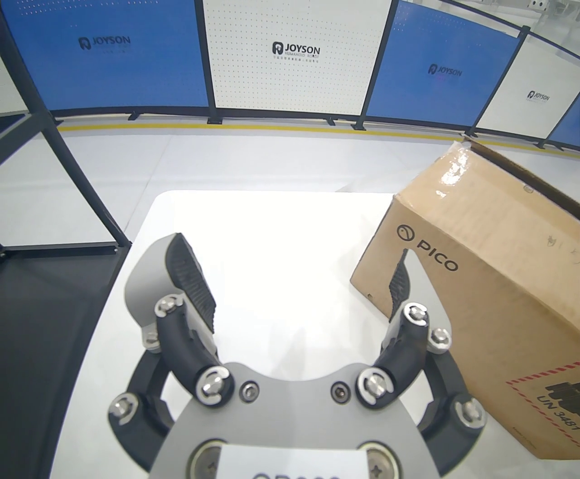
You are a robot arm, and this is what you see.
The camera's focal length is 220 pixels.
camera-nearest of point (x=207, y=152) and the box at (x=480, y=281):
the box at (x=480, y=281)
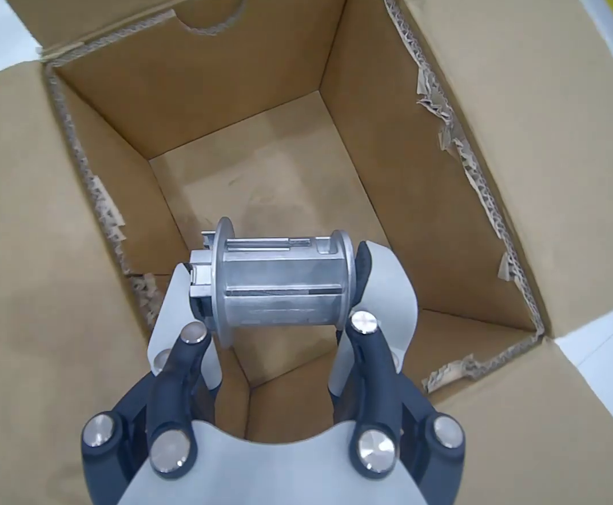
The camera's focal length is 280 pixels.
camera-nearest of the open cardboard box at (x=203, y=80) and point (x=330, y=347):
the open cardboard box at (x=203, y=80)
